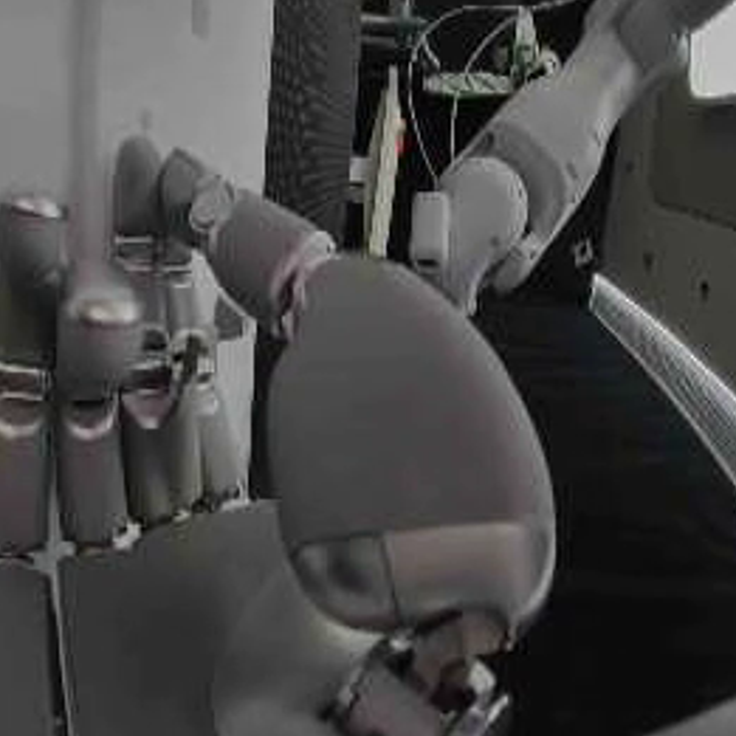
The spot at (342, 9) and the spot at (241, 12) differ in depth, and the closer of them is the spot at (241, 12).
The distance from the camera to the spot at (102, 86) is 87 millimeters.
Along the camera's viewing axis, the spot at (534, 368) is 2149 millimeters out.
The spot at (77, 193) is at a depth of 90 millimeters.
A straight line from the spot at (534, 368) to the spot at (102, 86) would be 2312 millimeters long.
